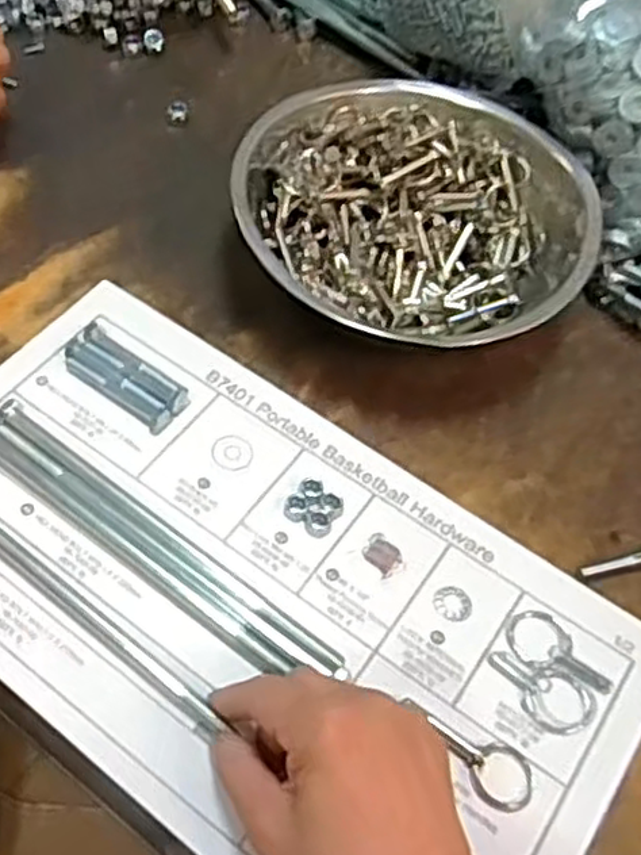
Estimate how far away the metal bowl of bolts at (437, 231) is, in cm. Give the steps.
Edges: (232, 214), (602, 214)
Physical size ≈ 23.3 cm
Apparent size = 602 - 232 = 370 px
Focal length ≈ 890 px
Depth = focal length · physical size / apparent size = 890 · 23.3 / 370 = 56.0 cm
